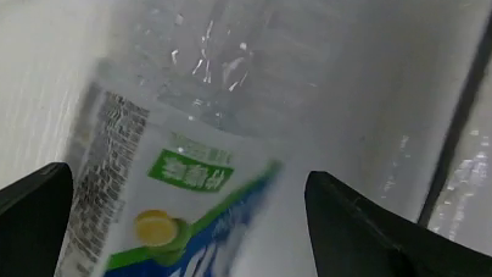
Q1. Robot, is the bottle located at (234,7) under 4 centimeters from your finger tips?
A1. no

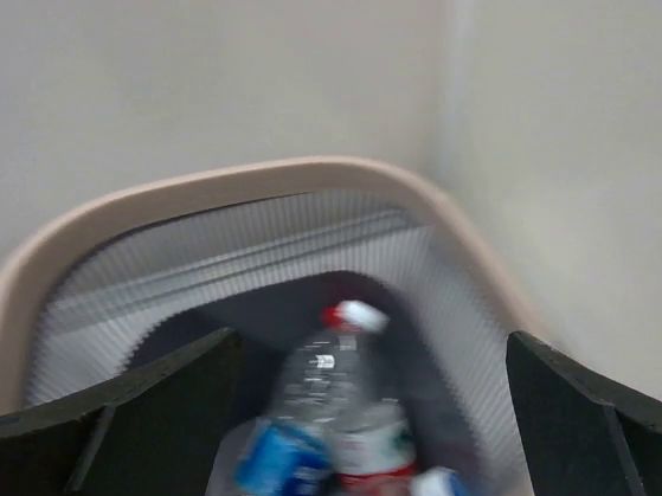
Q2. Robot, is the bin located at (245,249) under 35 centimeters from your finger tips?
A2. yes

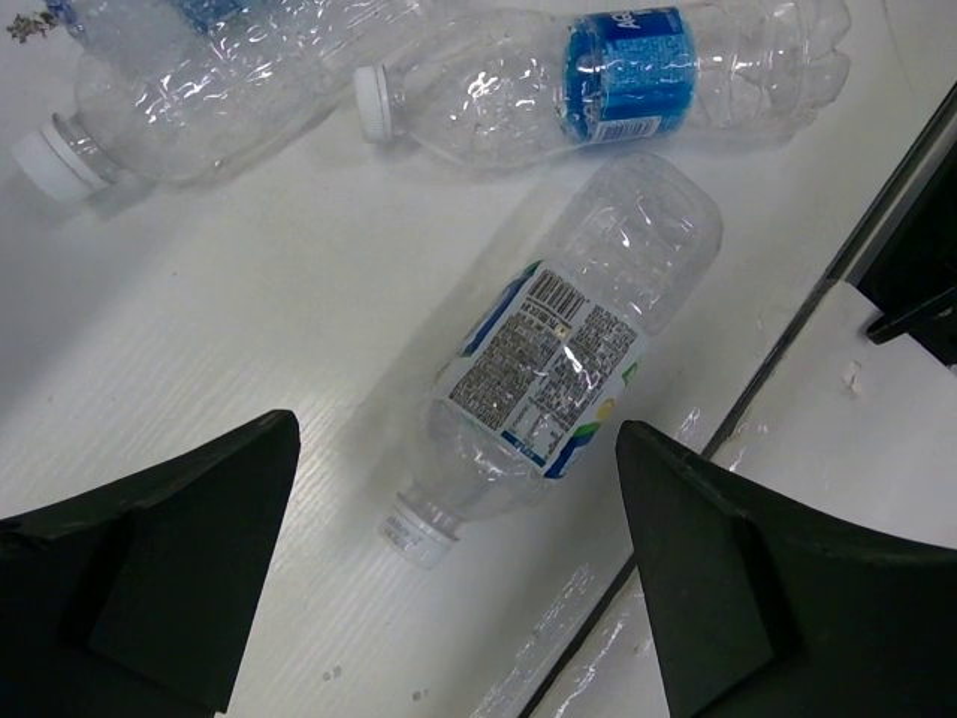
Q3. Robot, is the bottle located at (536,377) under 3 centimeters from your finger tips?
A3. no

